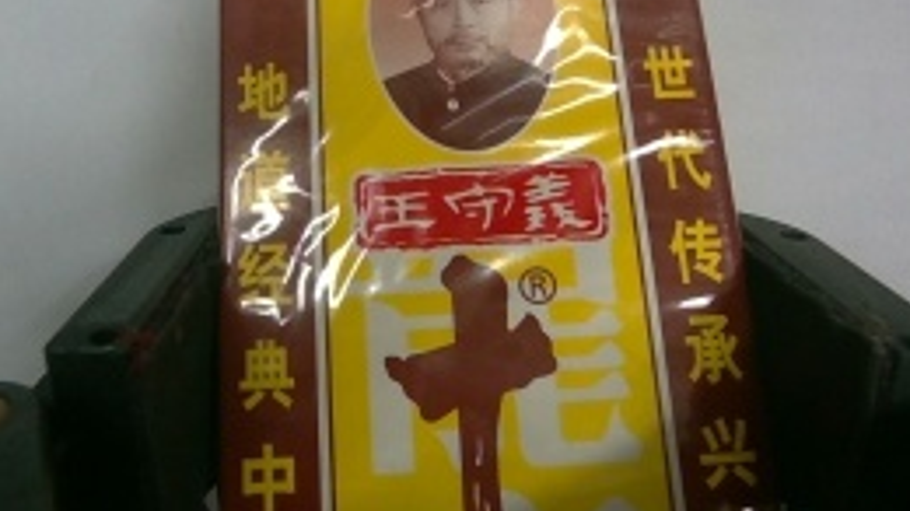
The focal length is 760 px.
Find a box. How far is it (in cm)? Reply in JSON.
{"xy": [498, 491], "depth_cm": 7.7}
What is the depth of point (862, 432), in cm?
6.4
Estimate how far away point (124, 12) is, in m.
0.12
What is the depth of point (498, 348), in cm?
8.1
